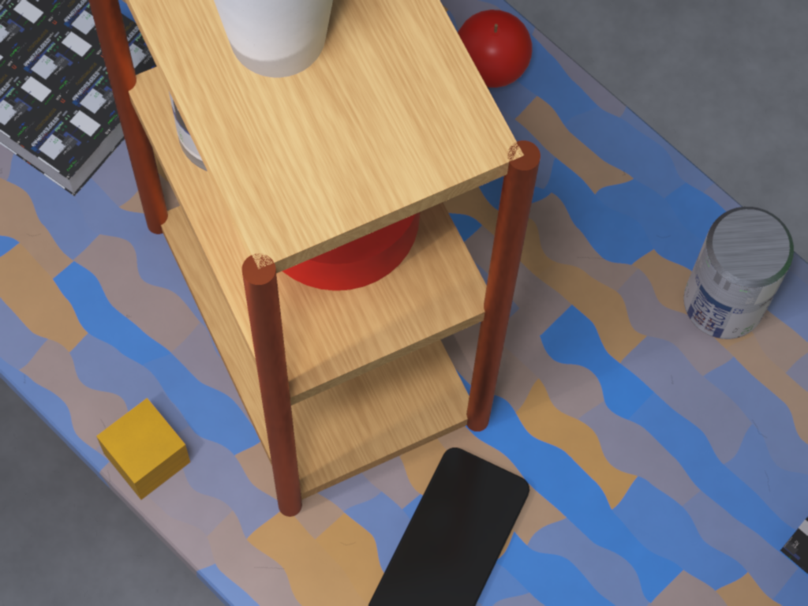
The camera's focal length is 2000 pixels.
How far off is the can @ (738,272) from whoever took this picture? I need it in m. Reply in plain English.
Somewhere near 1.49 m.
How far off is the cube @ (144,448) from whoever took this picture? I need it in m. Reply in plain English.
Somewhere near 1.51 m.
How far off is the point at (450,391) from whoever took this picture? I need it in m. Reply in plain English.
Somewhere near 1.57 m.
